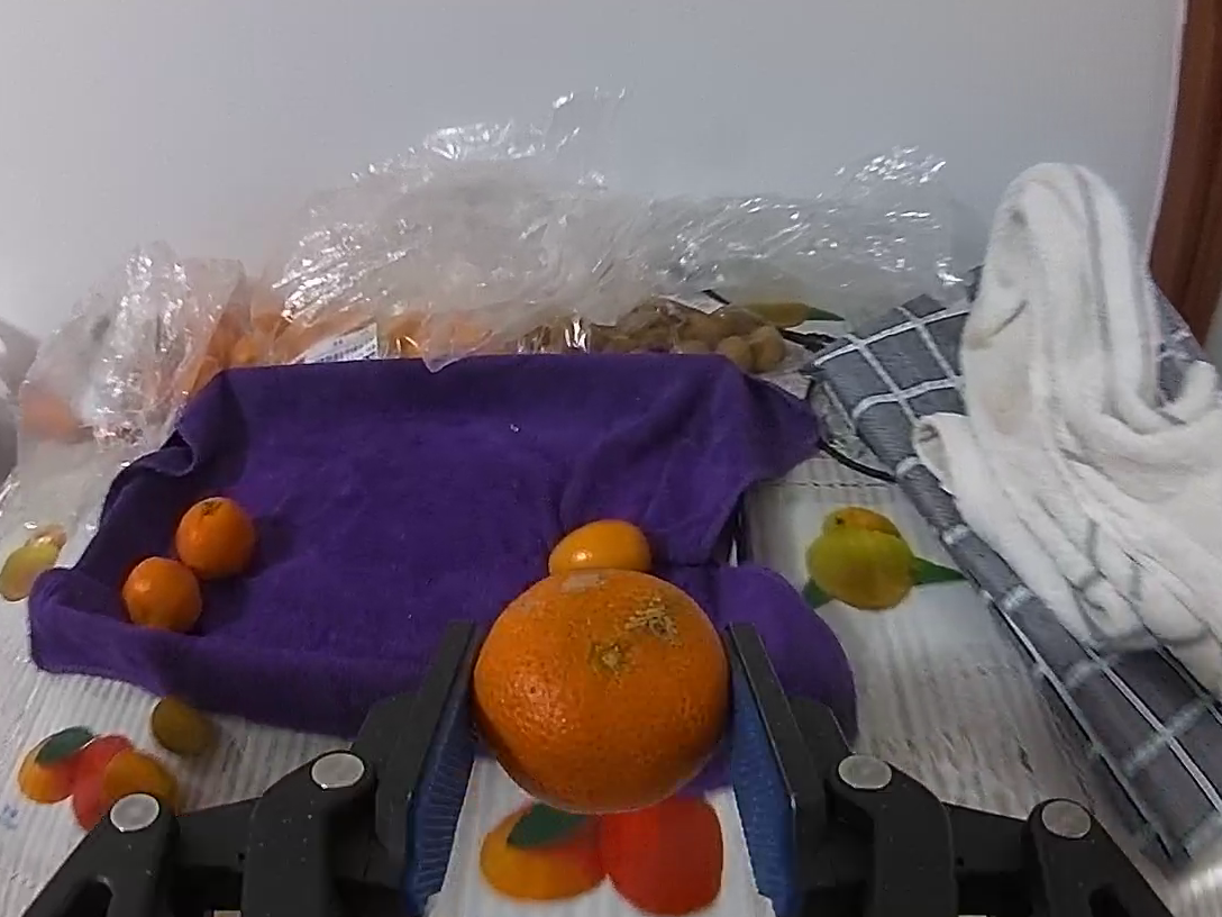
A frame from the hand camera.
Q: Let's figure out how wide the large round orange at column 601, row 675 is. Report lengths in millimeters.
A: 38
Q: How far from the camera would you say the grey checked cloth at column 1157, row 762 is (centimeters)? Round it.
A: 17
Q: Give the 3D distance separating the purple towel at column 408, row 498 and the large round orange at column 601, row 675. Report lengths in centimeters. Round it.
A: 28
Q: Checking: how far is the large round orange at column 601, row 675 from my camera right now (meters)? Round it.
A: 0.09
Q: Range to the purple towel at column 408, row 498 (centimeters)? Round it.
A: 35
